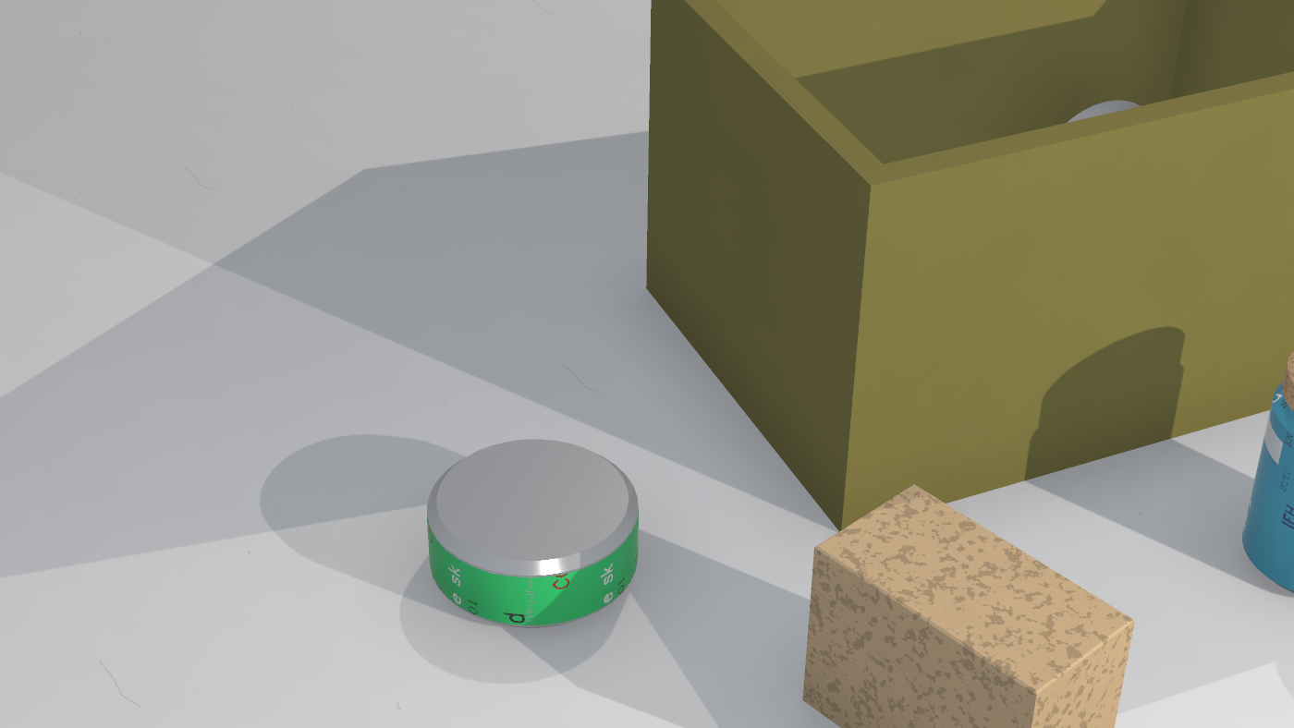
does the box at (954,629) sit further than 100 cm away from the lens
No
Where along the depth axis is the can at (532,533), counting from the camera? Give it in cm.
~86.7 cm
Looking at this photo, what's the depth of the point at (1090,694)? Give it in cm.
~77.0 cm
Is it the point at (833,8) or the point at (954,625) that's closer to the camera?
The point at (954,625)
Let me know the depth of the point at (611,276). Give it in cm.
~107.9 cm
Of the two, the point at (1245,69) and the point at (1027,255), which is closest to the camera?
The point at (1027,255)
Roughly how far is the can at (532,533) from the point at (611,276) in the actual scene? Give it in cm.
~24.0 cm
